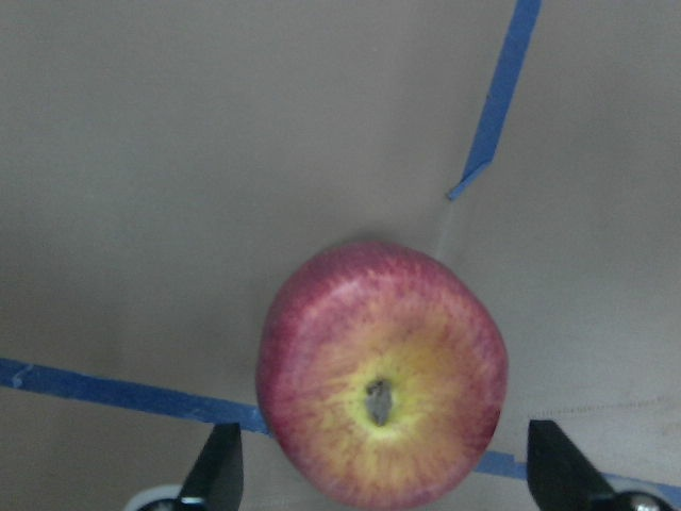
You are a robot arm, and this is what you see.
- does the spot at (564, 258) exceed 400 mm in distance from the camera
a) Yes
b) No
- b
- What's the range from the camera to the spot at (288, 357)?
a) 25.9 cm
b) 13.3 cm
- b
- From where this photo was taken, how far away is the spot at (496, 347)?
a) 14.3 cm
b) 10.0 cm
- a
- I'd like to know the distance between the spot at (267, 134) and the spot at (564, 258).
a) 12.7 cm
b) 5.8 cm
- a
